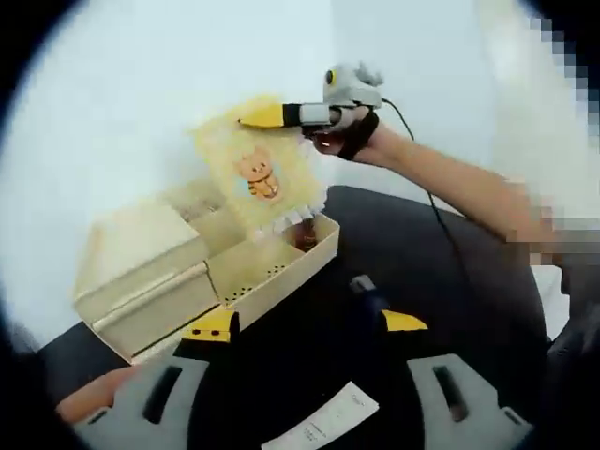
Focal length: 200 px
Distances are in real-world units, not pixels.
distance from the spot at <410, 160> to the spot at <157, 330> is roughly 34.8 centimetres
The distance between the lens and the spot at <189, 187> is 30.4 centimetres.
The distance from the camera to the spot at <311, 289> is 28.0 centimetres.
